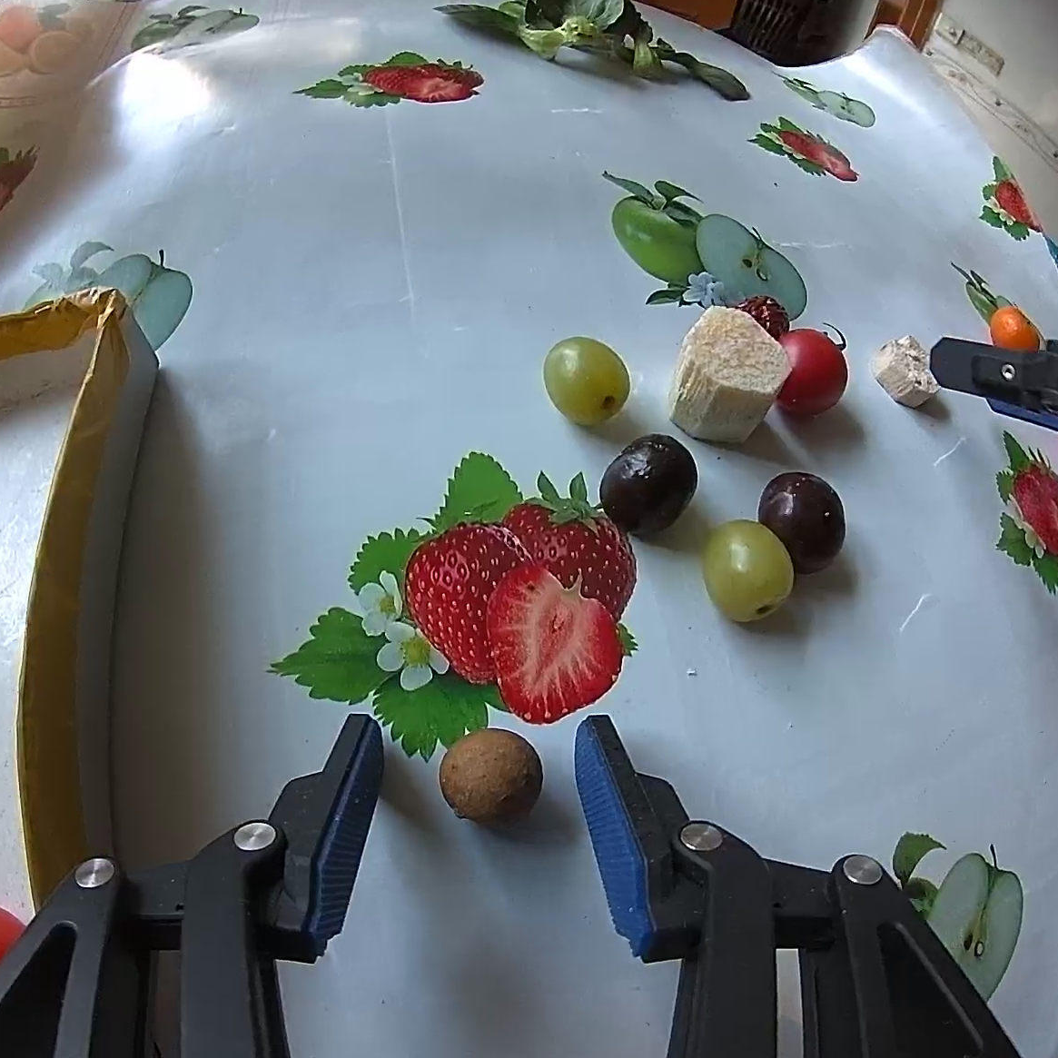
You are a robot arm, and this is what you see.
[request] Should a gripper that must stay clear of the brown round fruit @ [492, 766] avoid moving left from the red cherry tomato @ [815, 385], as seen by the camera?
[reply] yes
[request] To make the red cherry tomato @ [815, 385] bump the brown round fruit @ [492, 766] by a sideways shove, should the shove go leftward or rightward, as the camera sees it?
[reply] leftward
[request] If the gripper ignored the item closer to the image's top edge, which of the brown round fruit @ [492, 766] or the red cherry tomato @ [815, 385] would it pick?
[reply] the brown round fruit
